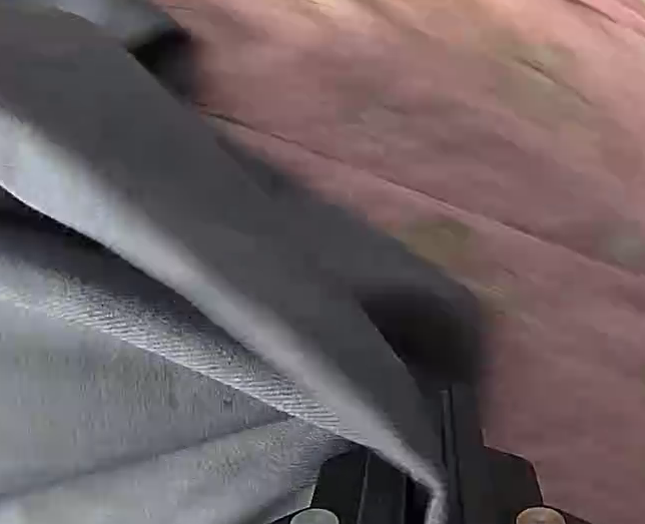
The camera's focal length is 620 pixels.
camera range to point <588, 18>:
27.8 cm
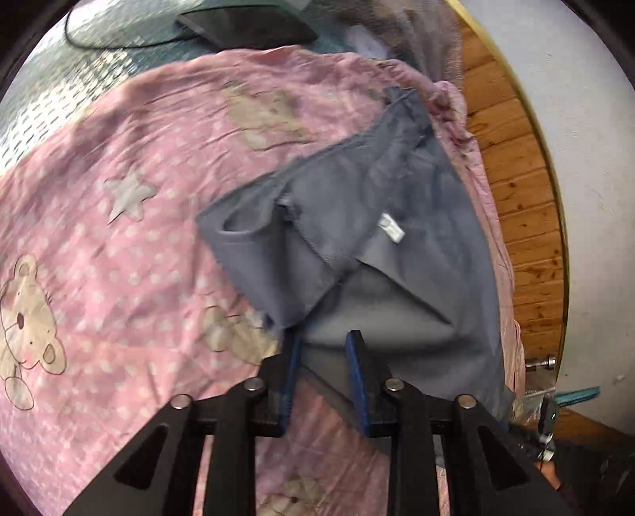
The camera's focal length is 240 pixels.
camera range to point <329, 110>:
15.9 cm
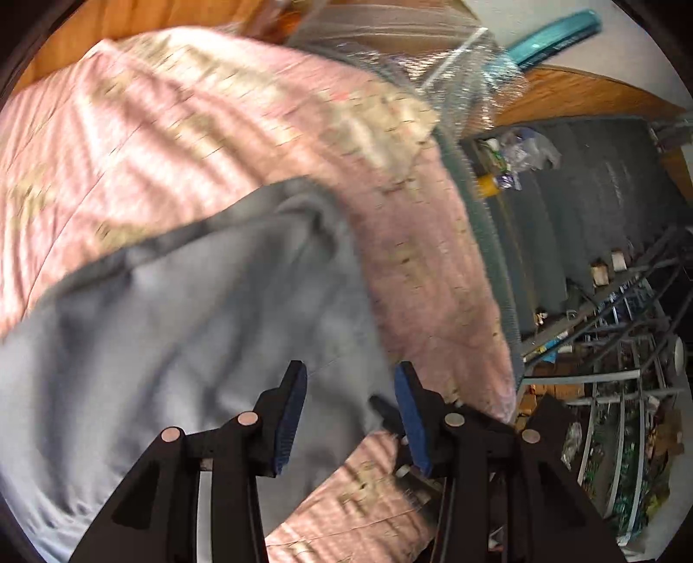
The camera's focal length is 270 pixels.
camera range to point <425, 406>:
8.2 cm
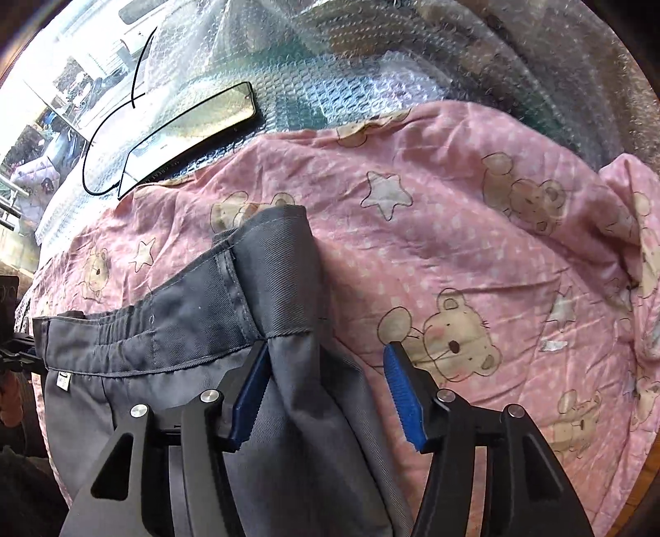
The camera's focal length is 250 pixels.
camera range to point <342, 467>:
7.8 cm
